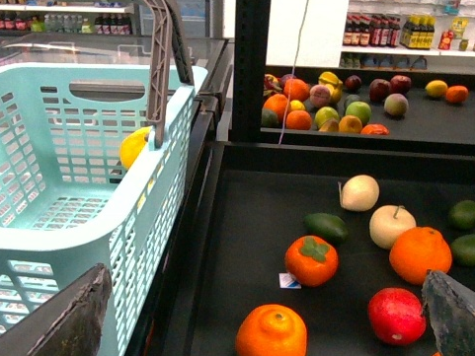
[INFO] the orange forward offset from the jaw tips along the approach axis: 24 cm
[INFO] lateral correction for the orange: Right
[INFO] Cam view up-or-down from the gripper axis for the orange: Down
